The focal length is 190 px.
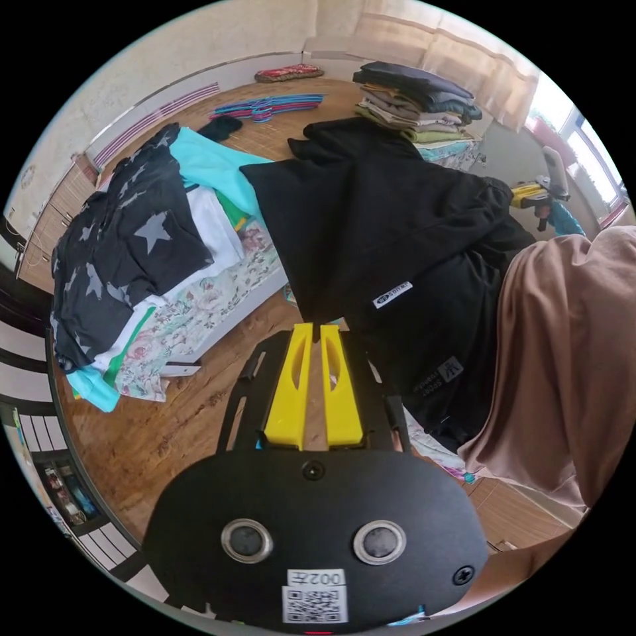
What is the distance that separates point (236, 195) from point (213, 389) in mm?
866

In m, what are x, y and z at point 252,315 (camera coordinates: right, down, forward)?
(-0.343, -0.044, 0.894)

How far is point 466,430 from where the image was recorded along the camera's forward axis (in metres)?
0.164

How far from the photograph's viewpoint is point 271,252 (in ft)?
1.668

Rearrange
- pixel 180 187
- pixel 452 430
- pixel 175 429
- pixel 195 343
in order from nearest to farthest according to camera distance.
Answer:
pixel 452 430
pixel 180 187
pixel 195 343
pixel 175 429

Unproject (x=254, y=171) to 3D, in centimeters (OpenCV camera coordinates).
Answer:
(-12.7, -28.6, 27.0)

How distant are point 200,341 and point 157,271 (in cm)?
36.3

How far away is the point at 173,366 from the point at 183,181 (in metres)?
0.666

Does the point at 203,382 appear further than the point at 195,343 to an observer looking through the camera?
Yes

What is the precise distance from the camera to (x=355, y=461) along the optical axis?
47mm

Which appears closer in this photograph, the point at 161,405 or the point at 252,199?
the point at 252,199

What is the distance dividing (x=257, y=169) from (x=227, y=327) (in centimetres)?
62.8

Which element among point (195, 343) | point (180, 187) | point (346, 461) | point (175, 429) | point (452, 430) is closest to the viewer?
point (346, 461)

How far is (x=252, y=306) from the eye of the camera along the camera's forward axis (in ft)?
2.488

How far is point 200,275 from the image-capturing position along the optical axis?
1.061 ft

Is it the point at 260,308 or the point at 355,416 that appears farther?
the point at 260,308

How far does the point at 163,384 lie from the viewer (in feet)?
1.927

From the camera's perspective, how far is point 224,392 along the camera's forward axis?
80.8 cm

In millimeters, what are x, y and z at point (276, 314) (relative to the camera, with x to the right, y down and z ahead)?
(-223, -47, 907)

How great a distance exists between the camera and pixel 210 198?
0.248 meters

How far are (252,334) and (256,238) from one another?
0.556 m

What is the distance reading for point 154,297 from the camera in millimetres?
276

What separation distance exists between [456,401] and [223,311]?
0.630 m
